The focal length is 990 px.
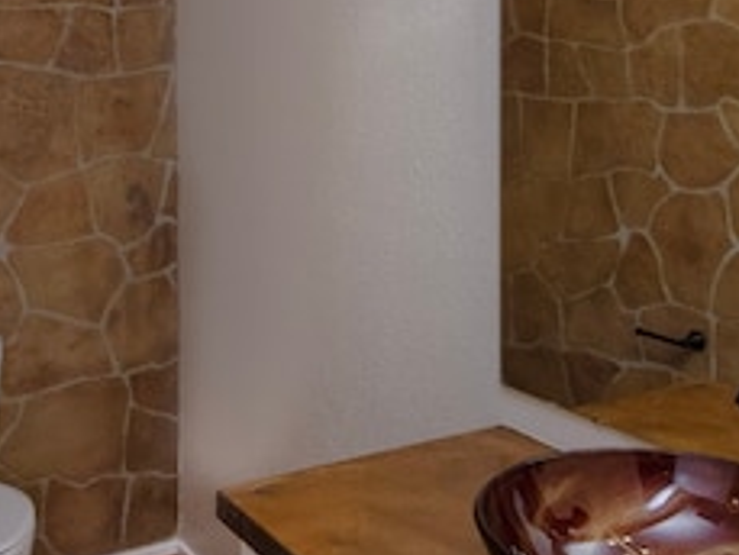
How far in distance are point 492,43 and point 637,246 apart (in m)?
0.50

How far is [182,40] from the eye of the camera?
3.17 meters

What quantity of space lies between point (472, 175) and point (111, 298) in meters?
1.67

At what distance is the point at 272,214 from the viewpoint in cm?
271

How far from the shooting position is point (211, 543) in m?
3.28

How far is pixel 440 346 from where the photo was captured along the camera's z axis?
83.3 inches

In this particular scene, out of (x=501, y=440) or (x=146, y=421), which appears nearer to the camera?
(x=501, y=440)

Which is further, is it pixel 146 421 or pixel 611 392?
pixel 146 421

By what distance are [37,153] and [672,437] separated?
218 cm

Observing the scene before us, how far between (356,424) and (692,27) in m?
1.29

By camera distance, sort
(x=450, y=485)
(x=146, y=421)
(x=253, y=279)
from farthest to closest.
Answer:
(x=146, y=421)
(x=253, y=279)
(x=450, y=485)

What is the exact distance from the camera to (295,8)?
8.16 feet

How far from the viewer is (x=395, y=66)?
7.05 feet

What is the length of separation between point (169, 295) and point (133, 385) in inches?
12.4

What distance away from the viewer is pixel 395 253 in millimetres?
2230

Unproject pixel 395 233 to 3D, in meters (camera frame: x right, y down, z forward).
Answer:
(0.06, -0.10, 2.22)

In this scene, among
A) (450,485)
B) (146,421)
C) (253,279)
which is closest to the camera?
(450,485)

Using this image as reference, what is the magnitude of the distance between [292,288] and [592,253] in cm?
111

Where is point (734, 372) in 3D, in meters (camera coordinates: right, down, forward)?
(0.53, 0.13, 1.52)

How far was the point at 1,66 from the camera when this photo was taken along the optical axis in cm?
293

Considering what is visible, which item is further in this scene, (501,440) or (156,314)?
(156,314)

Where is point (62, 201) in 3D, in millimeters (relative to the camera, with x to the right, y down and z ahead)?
(-976, -245, 3102)

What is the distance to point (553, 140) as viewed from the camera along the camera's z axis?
69.1 inches
